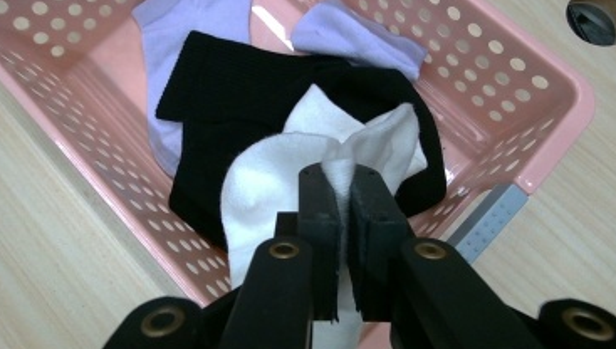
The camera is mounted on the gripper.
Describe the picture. A black gripper holds a white sock over a pink plastic basket containing black and lavender sock-like items, on a light wood-look surface.
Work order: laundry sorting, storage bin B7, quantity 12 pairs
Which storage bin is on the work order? The storage bin is B7.
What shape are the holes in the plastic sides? Round or oval
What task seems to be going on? A gripper is picking up or placing a white sock at a basket.
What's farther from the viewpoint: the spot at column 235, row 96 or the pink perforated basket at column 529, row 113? The spot at column 235, row 96.
